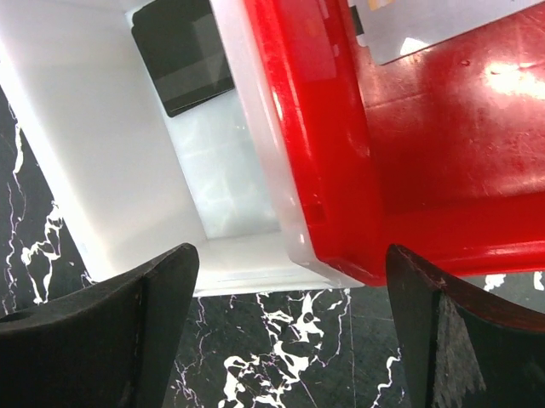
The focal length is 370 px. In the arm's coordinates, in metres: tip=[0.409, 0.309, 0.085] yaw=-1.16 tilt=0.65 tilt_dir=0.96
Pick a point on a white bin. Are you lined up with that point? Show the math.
White bin: at (123, 156)
Where the gripper would land if lowered straight down: (334, 205)
Gap right in the image ≈ -0.104 m
Gap up in the image ≈ 0.028 m
Image right, in the arm's axes = (cos(yaw), sin(yaw)) = (cos(-1.16), sin(-1.16)) = (0.399, -0.917)
Image up, in the arm's axes = (-sin(yaw), cos(yaw)) = (0.917, 0.399)
Move = gap right · image right + gap up · image up = -0.104 · (0.399, -0.917) + 0.028 · (0.917, 0.399) = (-0.016, 0.107) m
Goal = tip + move = (0.409, 0.309) + (-0.016, 0.107) = (0.393, 0.416) m
Distance to move = √((-0.016)² + 0.107²) = 0.108 m
Lined up (within 0.02 m)? 0.108 ≥ 0.02, so no
